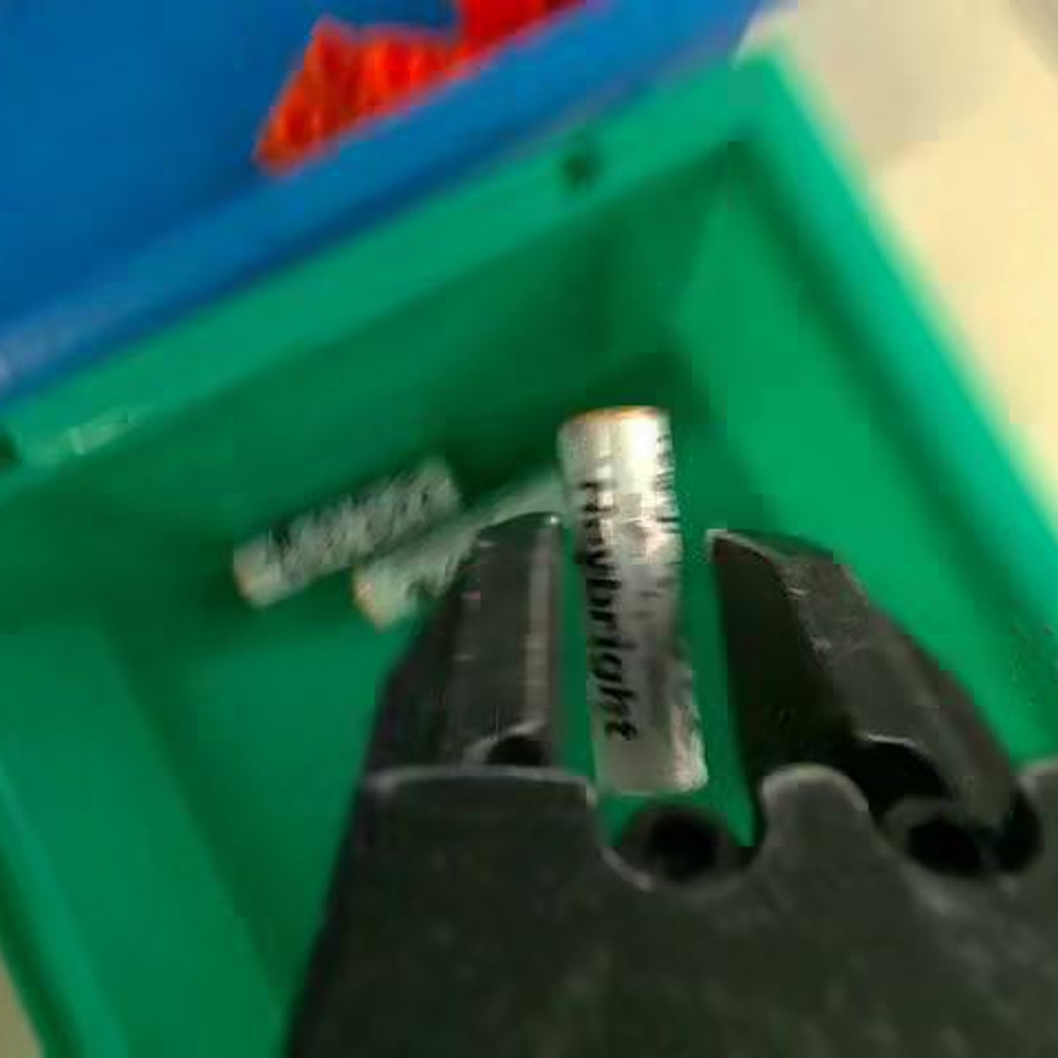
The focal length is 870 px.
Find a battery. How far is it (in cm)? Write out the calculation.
Position in the image: (629, 598)
Opposite edges: (585, 606), (679, 596)
Apparent span = √((679 - 585)² + (606 - 596)²) = 95 px
Physical span ≈ 1.3 cm
Distance from the camera = focal length · physical span / apparent span = 870 · 1.3 / 95 = 11.9 cm
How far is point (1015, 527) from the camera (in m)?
0.119
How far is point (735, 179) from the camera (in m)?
0.133
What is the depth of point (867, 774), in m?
0.070
